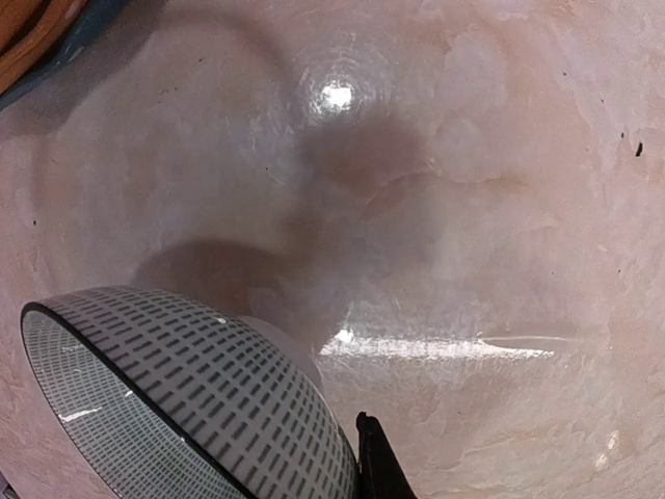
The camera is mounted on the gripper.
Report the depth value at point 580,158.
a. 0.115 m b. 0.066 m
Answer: a
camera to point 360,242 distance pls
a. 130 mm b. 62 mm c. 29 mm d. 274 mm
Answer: a
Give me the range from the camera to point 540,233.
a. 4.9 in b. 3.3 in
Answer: a
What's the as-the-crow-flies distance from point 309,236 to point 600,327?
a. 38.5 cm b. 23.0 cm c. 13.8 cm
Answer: c
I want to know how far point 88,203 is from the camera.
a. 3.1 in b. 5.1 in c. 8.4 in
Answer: b
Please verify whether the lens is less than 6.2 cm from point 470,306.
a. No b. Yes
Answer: a
